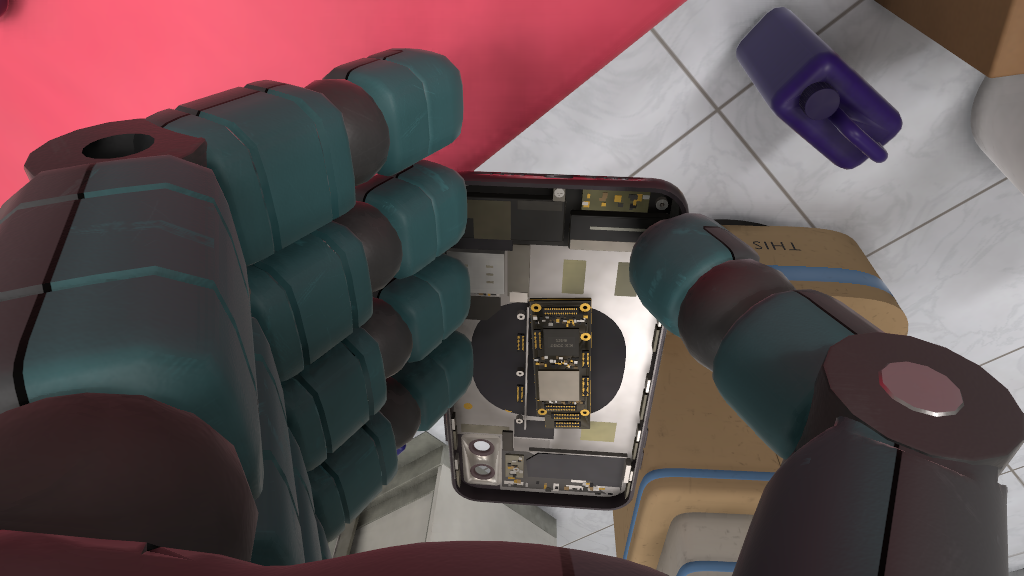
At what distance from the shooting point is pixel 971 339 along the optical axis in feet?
3.834

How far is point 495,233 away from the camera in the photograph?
184 millimetres

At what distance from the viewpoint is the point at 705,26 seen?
0.837 meters

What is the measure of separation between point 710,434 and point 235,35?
0.741m

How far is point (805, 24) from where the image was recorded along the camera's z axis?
0.751m

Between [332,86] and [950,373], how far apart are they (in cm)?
12.8

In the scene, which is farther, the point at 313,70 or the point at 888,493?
the point at 313,70

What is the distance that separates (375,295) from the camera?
16.3 cm

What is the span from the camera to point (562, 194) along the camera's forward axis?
174mm

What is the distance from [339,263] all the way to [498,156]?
34.43 inches

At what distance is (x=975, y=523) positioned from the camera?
0.286ft

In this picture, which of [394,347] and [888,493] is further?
[394,347]

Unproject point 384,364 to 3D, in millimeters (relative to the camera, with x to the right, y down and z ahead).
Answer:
(-32, 19, 156)

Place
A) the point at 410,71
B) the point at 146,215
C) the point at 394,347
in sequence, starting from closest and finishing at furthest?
the point at 146,215
the point at 410,71
the point at 394,347

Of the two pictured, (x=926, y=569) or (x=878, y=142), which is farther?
(x=878, y=142)

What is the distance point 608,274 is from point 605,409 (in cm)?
6.1

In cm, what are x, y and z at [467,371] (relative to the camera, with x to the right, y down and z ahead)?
(-1.4, 2.6, 19.3)

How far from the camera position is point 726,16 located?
82.7 cm

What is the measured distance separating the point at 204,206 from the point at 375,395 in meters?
0.081

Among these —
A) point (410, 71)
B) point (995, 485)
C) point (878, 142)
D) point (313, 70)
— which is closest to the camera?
point (995, 485)

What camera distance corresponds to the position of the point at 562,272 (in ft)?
0.639

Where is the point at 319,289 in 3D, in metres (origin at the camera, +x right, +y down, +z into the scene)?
(-0.039, 0.000, 0.123)

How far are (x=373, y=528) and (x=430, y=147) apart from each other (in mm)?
1517
